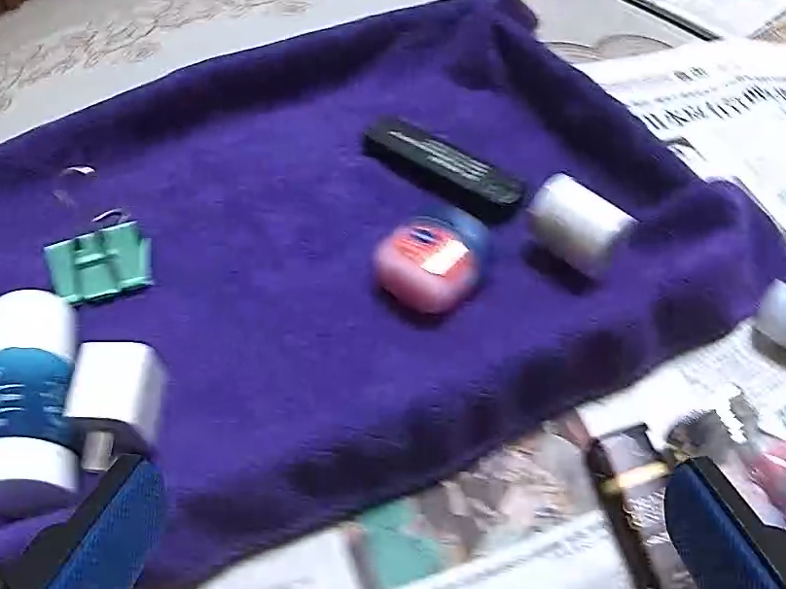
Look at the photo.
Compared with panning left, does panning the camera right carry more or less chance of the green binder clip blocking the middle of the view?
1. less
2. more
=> 1.
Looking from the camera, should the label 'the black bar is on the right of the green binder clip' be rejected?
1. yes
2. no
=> 2.
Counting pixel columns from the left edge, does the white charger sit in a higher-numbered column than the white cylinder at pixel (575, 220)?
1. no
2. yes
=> 1.
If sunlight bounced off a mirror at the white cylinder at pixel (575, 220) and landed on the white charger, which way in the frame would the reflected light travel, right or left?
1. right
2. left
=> 2.
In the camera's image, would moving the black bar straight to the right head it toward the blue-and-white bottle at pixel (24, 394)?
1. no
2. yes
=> 1.
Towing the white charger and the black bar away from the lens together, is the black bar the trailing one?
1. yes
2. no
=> 2.
